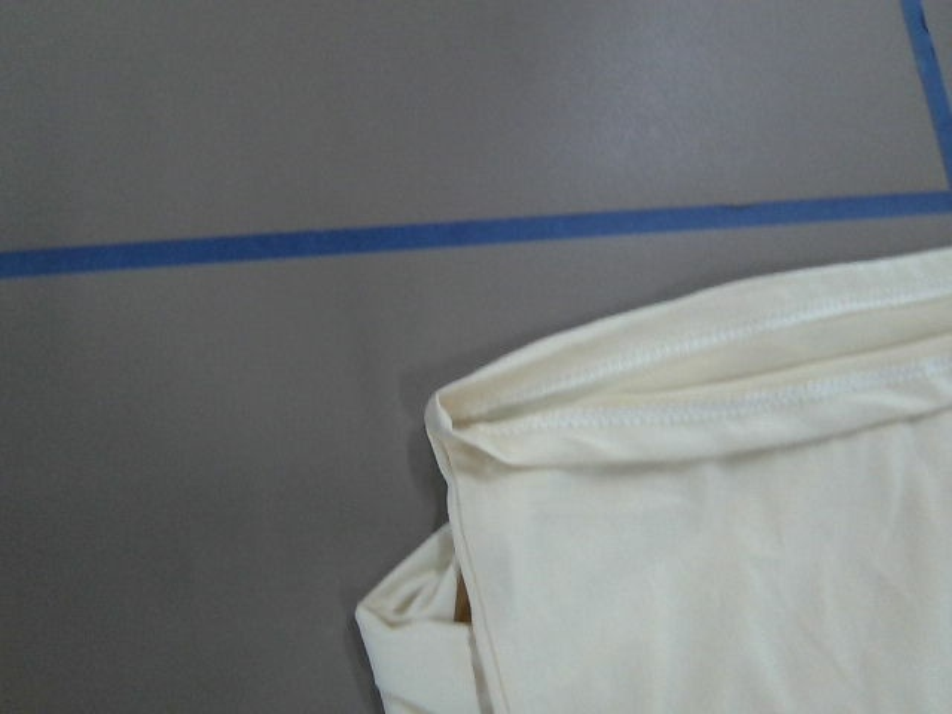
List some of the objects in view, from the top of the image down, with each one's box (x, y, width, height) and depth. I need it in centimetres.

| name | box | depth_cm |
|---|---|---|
| blue tape | [901, 0, 51, 183] | 28.6 |
| blue tape | [0, 192, 952, 86] | 25.6 |
| white cloth shirt | [357, 248, 595, 466] | 23.8 |

